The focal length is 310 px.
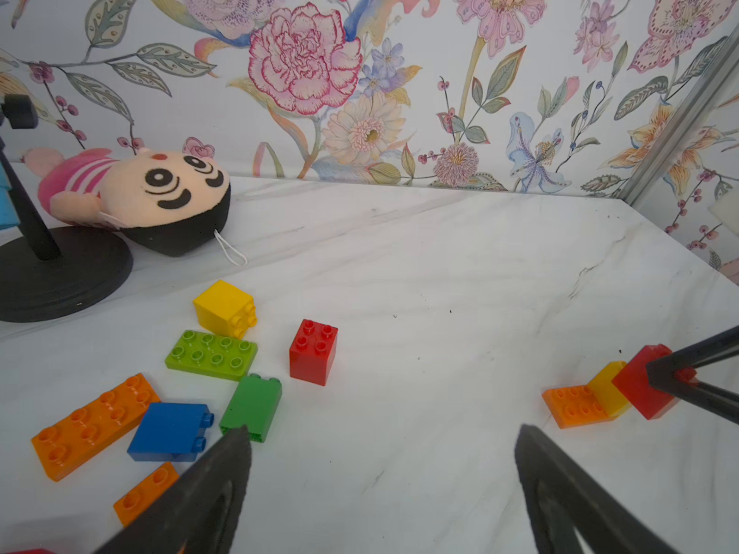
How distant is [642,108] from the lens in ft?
1.935

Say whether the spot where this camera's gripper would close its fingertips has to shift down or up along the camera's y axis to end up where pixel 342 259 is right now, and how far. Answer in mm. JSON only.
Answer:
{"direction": "up", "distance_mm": 69}

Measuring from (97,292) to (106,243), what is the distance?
5.9cm

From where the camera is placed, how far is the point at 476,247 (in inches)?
18.02

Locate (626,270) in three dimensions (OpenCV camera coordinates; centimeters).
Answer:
(41.2, -1.0, 47.5)

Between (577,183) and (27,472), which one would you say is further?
(577,183)

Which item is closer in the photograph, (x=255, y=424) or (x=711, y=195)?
(x=255, y=424)

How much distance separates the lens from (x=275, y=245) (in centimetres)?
39.3

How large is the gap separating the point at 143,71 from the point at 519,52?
0.550 meters

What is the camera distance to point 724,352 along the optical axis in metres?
0.166

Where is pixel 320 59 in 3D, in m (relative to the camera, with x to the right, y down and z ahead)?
(-0.068, -0.286, 0.434)

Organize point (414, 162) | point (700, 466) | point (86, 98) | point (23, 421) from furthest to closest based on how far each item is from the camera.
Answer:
point (414, 162), point (86, 98), point (700, 466), point (23, 421)

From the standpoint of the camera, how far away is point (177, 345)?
270 millimetres

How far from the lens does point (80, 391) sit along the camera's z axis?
0.802ft

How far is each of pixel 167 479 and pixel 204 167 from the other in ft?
0.866

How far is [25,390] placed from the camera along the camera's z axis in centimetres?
24.0

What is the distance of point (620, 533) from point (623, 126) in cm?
80.4

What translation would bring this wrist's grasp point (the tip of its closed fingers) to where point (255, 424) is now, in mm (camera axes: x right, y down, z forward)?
(-86, 51, 134)

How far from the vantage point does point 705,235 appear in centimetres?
59.1

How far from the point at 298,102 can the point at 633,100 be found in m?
0.638

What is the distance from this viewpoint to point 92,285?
0.294 metres

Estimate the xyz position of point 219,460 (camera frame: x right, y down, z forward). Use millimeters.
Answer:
(-38, 44, 82)

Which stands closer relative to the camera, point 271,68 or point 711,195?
point 271,68

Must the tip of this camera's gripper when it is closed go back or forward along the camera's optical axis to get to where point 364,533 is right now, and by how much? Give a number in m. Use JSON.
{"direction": "forward", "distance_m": 0.111}

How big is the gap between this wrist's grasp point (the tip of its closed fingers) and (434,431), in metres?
0.184

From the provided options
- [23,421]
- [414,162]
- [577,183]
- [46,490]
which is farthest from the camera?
[577,183]

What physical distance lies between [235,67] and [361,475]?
47.9 cm
